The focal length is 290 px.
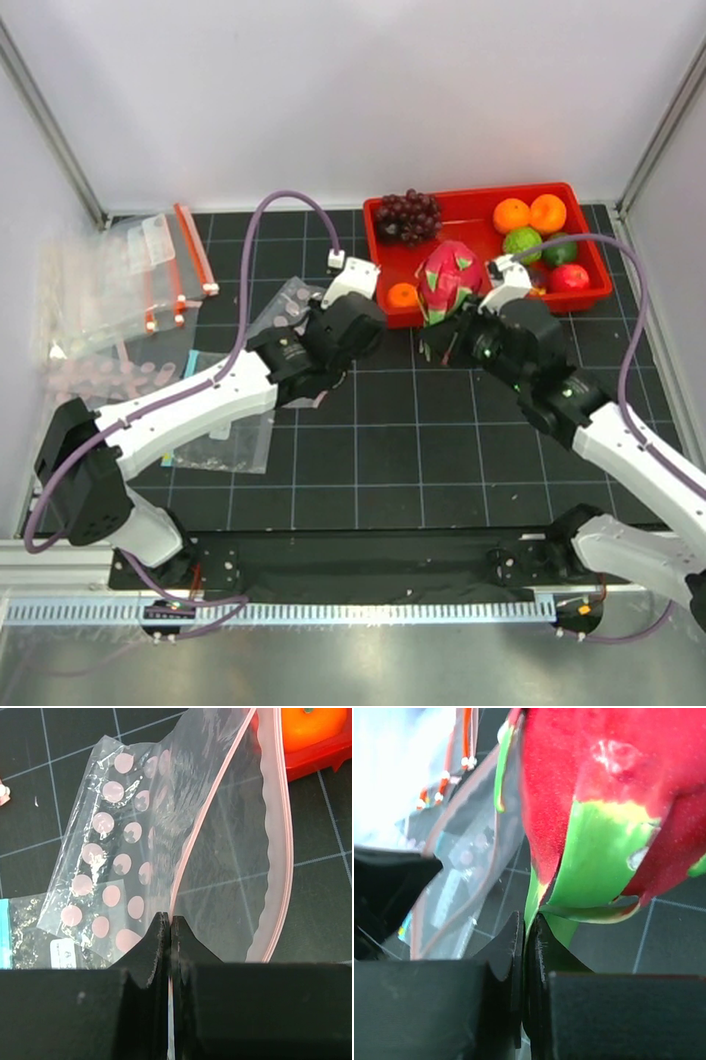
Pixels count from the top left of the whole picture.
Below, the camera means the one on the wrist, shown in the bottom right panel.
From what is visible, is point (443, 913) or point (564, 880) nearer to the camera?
point (564, 880)

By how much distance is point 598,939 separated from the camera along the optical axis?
0.349m

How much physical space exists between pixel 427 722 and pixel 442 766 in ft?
0.567

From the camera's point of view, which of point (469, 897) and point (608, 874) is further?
point (469, 897)

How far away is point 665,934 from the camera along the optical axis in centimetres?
30.8

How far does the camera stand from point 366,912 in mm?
191

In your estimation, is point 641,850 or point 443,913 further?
point 443,913

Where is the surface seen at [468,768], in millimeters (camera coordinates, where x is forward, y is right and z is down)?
(569, -123, -229)

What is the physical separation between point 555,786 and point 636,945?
0.919 feet

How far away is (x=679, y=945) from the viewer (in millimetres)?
299

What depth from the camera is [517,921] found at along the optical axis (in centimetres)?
12.3

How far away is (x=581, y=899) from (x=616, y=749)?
0.156ft

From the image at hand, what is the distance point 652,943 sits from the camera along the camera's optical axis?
0.313 metres

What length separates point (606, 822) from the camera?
78 mm

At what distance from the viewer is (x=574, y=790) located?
8.1 cm

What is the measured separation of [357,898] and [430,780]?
20.30 inches

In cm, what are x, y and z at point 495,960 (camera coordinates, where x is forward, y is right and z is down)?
(8.2, -1.0, 2.2)
